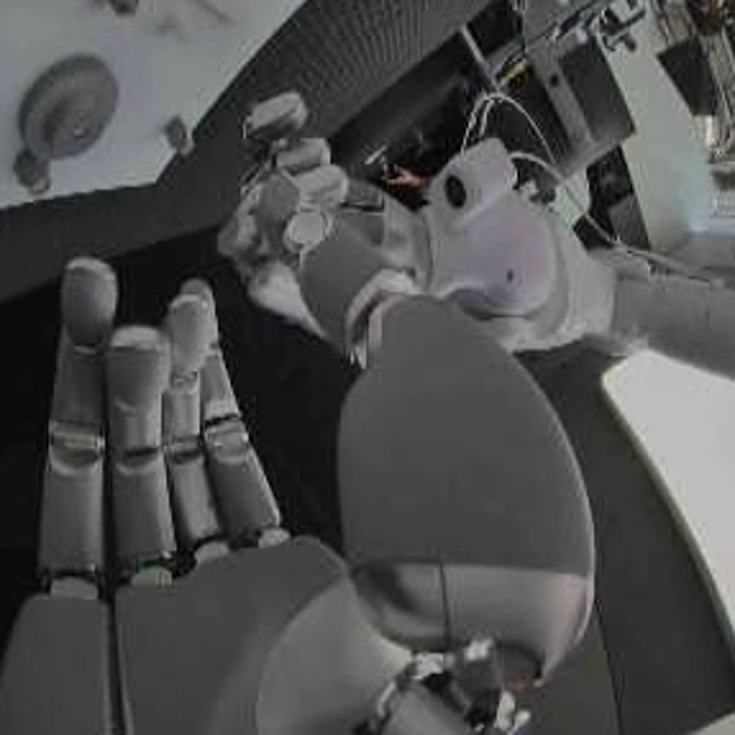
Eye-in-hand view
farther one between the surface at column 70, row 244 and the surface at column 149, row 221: surface at column 149, row 221
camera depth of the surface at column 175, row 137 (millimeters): 219
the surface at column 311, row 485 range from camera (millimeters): 1085
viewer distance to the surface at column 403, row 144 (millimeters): 1460
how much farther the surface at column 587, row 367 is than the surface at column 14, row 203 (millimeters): 1912
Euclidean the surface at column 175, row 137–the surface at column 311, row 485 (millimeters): 979
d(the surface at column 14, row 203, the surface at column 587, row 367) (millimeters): 2534
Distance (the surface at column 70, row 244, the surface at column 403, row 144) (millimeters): 1489
